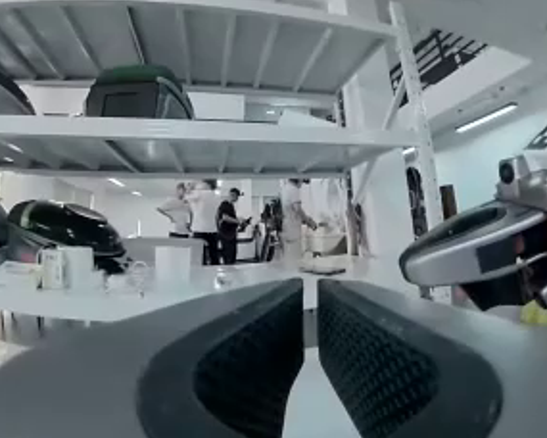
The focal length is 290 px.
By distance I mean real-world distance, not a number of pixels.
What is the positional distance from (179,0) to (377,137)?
72.7cm

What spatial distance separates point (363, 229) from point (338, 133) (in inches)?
28.56

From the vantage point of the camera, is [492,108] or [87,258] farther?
[492,108]

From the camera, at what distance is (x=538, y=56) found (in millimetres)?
1955

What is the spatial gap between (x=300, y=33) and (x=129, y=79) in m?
0.616

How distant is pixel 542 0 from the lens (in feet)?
4.780

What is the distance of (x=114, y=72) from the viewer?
2.569 feet

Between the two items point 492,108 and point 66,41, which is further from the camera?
point 492,108

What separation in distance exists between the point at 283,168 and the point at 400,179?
56.9 cm

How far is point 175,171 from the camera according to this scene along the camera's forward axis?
1233 millimetres

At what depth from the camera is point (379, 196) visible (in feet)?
4.243

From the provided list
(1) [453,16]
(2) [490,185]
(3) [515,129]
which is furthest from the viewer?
(2) [490,185]

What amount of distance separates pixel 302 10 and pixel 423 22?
1.621 meters

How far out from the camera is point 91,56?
98.3 cm

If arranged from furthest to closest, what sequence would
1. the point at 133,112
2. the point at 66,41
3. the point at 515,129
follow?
the point at 515,129 → the point at 66,41 → the point at 133,112

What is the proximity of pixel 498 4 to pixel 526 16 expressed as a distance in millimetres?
466

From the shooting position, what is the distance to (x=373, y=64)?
4.379 ft

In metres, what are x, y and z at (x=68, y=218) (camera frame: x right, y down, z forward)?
(-0.730, 0.028, 0.955)

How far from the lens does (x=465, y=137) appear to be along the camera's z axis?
4280 millimetres

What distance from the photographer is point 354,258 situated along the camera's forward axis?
4.236ft

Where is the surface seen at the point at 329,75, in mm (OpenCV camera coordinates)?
(260, -671, 1240)

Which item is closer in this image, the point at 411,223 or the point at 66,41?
the point at 66,41

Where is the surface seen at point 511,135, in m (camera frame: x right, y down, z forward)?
(3.646, -1.101, 3.483)
